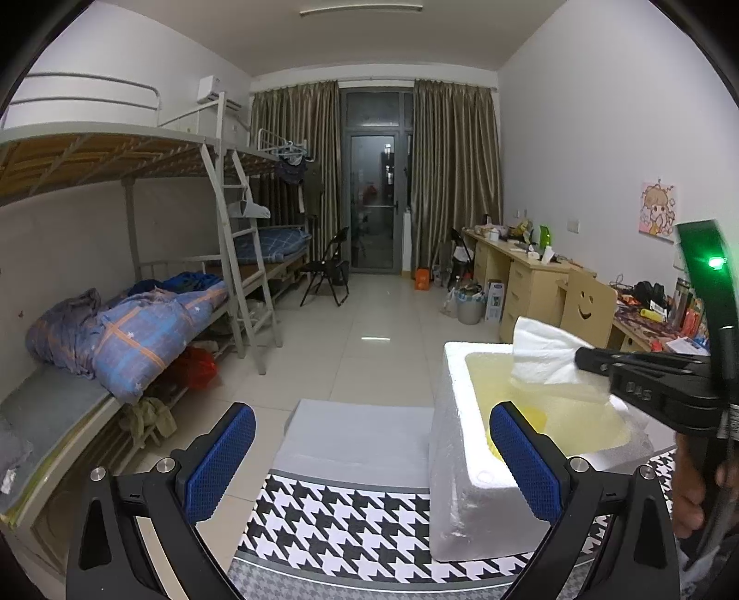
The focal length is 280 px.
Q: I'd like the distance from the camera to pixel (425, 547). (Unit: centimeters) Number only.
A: 22
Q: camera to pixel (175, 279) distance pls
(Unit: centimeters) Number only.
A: 153
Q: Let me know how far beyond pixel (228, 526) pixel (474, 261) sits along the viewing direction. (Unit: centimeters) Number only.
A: 206
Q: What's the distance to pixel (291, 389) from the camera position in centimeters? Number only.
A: 164
